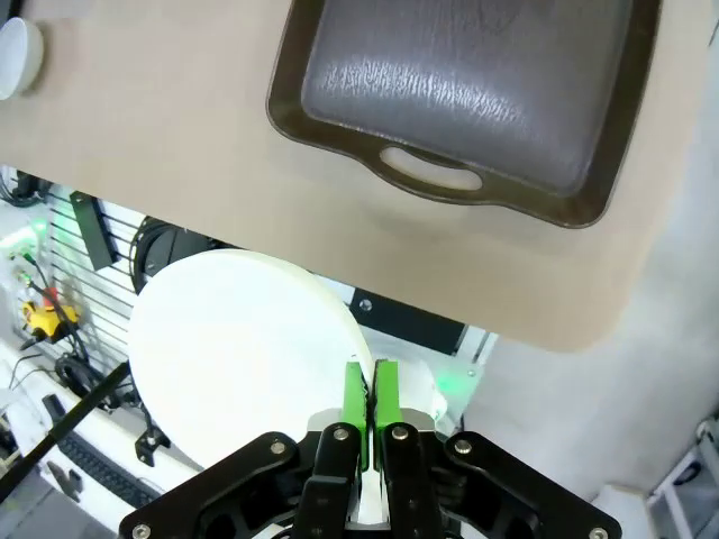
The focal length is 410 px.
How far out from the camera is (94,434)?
72.0 cm

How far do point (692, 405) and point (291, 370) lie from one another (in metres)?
1.877

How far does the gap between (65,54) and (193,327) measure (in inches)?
18.20

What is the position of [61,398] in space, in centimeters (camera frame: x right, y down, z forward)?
(-68.6, 27.0, 71.0)

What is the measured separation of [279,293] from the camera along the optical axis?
0.147 metres

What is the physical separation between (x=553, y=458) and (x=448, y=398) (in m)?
1.312

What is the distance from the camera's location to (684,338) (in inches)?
47.03

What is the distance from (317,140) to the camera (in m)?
0.313

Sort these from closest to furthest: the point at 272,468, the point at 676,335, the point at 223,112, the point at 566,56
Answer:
the point at 272,468, the point at 566,56, the point at 223,112, the point at 676,335

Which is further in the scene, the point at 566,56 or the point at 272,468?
the point at 566,56

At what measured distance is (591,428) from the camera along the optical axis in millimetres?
1408

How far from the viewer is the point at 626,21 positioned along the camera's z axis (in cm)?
24.1

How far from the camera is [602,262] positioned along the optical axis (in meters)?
0.323

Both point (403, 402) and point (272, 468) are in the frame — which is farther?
point (403, 402)

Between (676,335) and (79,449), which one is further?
(676,335)

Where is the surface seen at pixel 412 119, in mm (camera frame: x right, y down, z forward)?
(39, -129, 312)

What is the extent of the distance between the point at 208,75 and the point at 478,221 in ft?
0.928

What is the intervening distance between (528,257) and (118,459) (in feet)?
2.945

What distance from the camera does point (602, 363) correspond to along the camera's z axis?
1305 mm

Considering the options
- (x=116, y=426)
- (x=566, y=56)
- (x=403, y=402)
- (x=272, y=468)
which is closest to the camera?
(x=272, y=468)

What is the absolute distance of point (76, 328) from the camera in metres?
0.687

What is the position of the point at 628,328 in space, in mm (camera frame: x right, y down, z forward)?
(941, 178, 1238)

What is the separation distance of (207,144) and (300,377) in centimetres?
28.6
